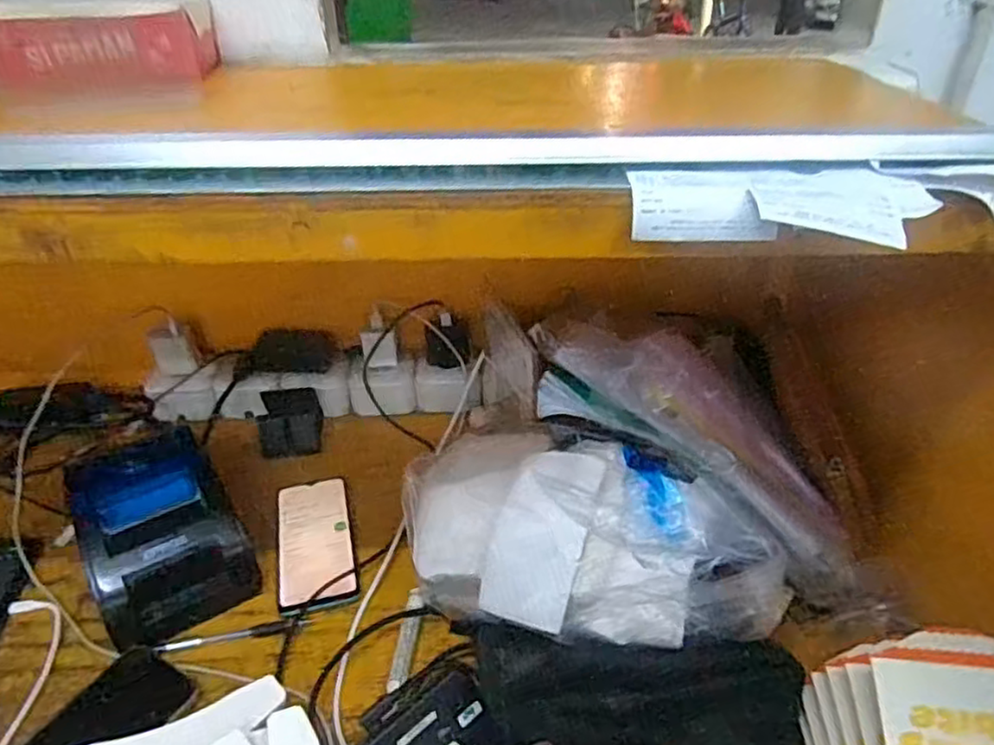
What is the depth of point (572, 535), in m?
0.496
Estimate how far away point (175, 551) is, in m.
0.577
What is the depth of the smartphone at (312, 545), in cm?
69.3
